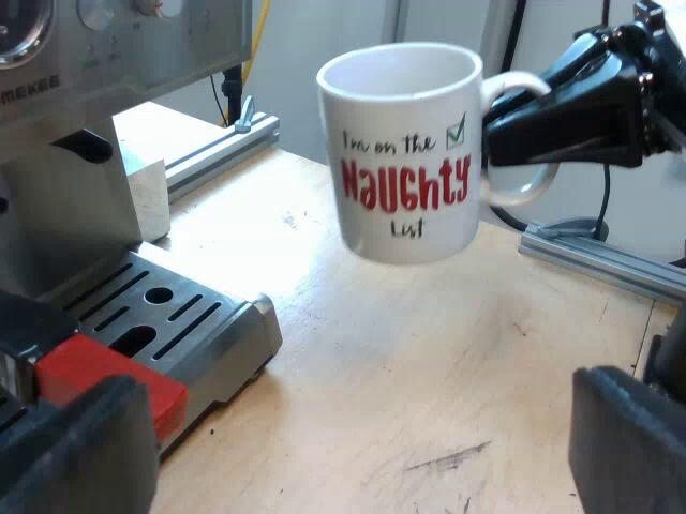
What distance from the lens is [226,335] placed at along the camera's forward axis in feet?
1.42

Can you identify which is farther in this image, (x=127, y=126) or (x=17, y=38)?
(x=127, y=126)

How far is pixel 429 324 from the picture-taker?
551mm

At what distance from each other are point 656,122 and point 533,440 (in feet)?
0.81

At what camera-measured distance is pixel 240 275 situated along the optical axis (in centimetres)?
57.9

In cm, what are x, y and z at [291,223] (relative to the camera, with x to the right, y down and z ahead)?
(-6.2, -5.1, 65.9)

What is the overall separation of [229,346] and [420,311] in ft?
0.64

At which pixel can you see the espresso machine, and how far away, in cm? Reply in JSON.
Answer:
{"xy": [64, 129], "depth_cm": 26.8}

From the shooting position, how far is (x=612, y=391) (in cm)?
10.2

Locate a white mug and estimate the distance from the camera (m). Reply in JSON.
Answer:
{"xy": [405, 150], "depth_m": 0.302}

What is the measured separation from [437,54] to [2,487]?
1.023 feet

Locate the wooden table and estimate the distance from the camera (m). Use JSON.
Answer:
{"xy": [429, 375], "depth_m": 0.502}

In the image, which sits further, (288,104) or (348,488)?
(288,104)

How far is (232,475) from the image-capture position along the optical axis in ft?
1.35

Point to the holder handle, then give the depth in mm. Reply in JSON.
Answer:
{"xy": [88, 361], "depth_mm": 213}

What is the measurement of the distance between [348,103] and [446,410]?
0.26 metres

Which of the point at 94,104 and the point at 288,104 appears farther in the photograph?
the point at 288,104

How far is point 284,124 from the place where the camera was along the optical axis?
1504mm

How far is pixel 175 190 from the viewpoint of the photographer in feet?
2.17

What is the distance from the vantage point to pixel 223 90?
1.12 meters

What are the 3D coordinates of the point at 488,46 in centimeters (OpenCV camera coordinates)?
(27.2, -45.4, 130.8)
